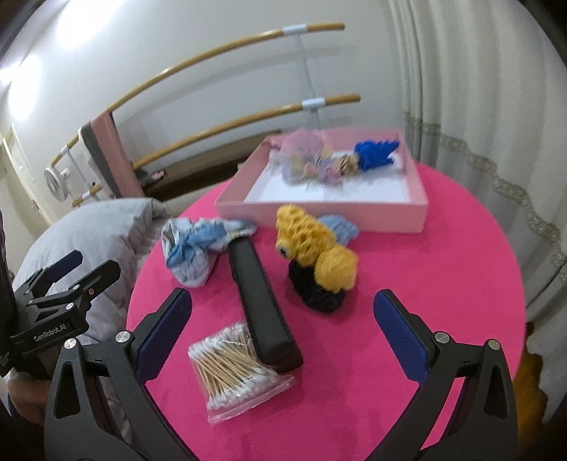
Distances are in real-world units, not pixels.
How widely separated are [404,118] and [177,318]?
5.893 ft

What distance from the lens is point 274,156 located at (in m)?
0.40

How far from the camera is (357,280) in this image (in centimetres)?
22.2

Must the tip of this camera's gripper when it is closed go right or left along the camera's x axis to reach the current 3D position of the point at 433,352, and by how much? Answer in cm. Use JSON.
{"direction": "right", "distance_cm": 5.5}

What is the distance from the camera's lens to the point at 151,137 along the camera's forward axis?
1.39 m

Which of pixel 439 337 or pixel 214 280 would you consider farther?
pixel 214 280

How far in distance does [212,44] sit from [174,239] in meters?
1.43

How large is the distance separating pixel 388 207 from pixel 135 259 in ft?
2.16

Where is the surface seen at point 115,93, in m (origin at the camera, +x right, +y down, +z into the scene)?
(-1.265, -1.018, 1.061)

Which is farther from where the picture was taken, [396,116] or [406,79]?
[396,116]

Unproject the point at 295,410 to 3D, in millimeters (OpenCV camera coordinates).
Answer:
(12, 159, 140)

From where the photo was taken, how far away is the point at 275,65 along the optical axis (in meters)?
1.14

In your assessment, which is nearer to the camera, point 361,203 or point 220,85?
point 361,203

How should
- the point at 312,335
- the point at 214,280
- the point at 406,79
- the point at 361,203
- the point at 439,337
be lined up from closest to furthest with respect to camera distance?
the point at 439,337
the point at 312,335
the point at 361,203
the point at 214,280
the point at 406,79

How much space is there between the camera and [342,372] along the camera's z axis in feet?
0.52

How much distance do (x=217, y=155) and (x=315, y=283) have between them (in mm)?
1388

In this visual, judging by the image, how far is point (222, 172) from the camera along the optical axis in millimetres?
1343

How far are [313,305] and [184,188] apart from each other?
4.626 feet

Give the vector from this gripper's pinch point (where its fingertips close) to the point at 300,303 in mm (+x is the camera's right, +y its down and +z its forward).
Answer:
(19, 43, 91)

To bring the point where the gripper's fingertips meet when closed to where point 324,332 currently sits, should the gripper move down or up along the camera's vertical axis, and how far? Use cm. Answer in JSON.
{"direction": "down", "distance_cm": 6.4}

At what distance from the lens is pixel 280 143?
46.0 cm

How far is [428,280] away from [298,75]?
1.46m

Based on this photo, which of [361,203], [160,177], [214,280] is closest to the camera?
[361,203]

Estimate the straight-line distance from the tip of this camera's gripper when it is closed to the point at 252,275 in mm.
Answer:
73

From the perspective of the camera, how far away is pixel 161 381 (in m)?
0.17

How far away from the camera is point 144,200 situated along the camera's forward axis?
2.160ft

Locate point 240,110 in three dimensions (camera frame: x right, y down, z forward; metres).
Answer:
(-0.284, -0.810, 1.350)
